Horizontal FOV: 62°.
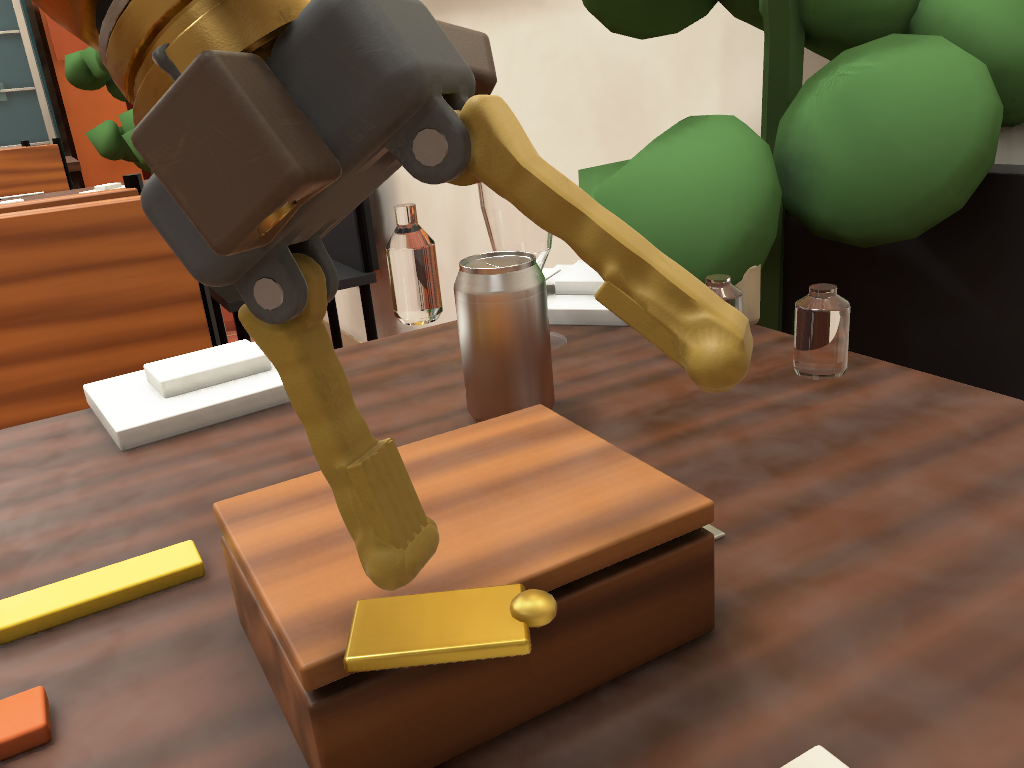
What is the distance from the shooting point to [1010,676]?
0.34 meters

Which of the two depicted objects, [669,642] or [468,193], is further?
[468,193]

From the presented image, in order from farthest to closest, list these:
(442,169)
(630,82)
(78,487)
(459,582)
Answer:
(630,82) > (78,487) > (459,582) > (442,169)

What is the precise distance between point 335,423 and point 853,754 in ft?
0.73

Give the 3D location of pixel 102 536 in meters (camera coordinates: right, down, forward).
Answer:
(-0.247, 0.092, 0.515)

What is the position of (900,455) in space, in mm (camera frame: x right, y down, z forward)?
(238, 44, 523)

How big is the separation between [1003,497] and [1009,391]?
0.44 metres

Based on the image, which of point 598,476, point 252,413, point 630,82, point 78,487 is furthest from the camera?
point 630,82

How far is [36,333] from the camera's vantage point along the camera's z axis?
120.1cm

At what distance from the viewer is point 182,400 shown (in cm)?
67.6

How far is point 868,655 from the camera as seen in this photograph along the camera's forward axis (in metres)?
0.36

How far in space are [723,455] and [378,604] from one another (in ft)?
1.01

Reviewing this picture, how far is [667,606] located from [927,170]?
554mm

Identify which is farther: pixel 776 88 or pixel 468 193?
pixel 468 193

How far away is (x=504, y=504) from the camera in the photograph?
0.37 meters

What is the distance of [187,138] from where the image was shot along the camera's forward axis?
193mm

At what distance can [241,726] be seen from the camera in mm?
351

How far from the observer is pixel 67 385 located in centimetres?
123.7

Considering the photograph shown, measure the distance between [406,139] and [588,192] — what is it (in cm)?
77.0

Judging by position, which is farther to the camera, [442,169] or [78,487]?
[78,487]

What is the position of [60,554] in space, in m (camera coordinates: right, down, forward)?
(-0.264, 0.100, 0.499)

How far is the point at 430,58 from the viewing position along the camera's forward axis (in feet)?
0.68

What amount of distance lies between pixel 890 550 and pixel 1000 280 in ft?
1.67
